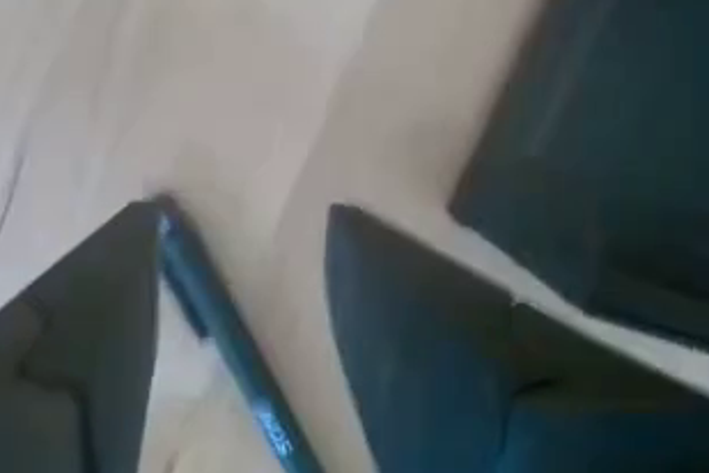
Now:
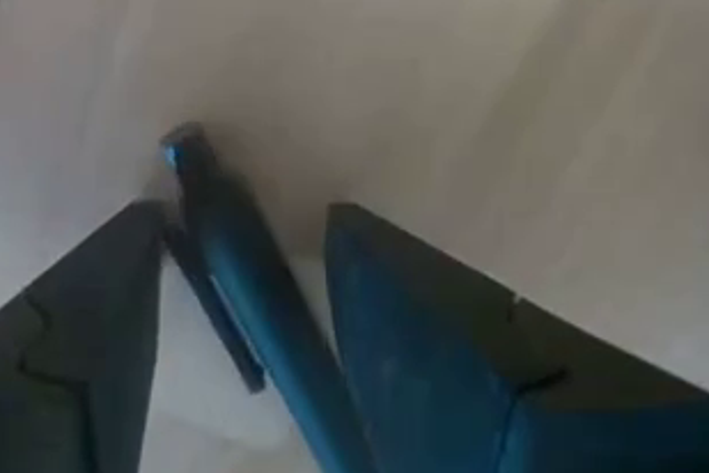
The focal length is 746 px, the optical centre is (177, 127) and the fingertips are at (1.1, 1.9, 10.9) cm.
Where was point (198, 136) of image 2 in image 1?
[164, 195]
